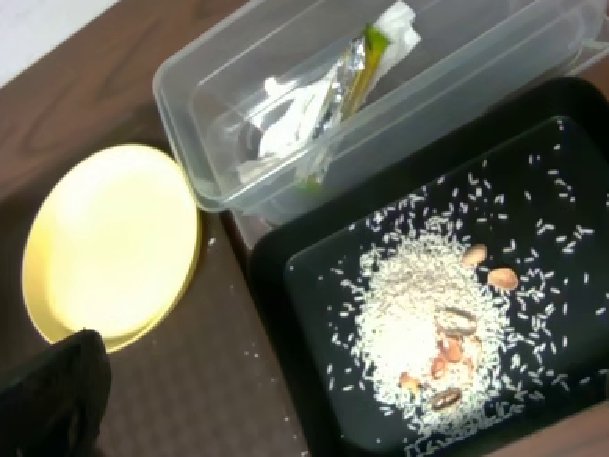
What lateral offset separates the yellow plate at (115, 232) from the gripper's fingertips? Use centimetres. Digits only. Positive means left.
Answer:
21.7
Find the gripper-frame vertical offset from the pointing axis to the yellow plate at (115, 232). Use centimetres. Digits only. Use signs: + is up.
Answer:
-15.2
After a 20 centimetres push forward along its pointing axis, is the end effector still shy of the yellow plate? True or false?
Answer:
True
